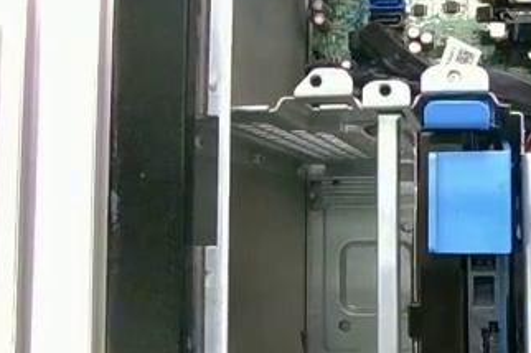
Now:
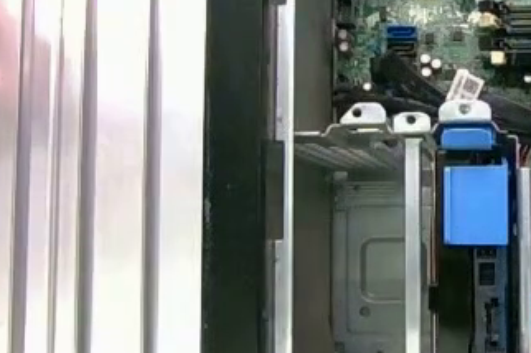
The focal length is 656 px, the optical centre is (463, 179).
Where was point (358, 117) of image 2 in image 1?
[318, 88]
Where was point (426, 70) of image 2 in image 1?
[414, 45]
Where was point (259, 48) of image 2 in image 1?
out of view
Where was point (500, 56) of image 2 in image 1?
[501, 29]
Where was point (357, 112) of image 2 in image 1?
[315, 81]
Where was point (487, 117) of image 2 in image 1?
[483, 88]
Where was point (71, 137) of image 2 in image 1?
[11, 126]
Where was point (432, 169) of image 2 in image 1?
[414, 156]
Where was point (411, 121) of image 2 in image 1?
[385, 92]
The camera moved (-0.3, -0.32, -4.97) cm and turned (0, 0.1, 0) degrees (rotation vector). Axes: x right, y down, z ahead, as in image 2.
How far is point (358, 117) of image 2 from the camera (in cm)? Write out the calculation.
Match in image 1: (318, 88)
Lens distortion: small
Without the rotation = (318, 88) rotated by (0, -0.1, 0) degrees = (317, 88)
Disparity in x = 317 - 358 = -41 px
Pixels from centre = 317 - 463 = -146 px
Depth = (focal length · move right - pixels from centre · move ahead) / disparity = (656 · (-0.3) - (-146) · (-4.97)) / (-41) = (-196.8 - 725.62) / (-41) = -922.42 / (-41) = 22.5 cm
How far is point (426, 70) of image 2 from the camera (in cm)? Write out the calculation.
Match in image 1: (414, 45)
Lens distortion: small
Without the rotation = (414, 45) rotated by (0, -0.1, 0) degrees = (413, 45)
Disparity in y = 45 - 70 = -25 px
Pixels from centre = 45 - 179 = -134 px
Depth = (focal length · move down - pixels from centre · move ahead) / disparity = (656 · (-0.32) - (-134) · (-4.97)) / (-25) = (-209.92 - 665.98) / (-25) = -875.9 / (-25) = 35.0 cm
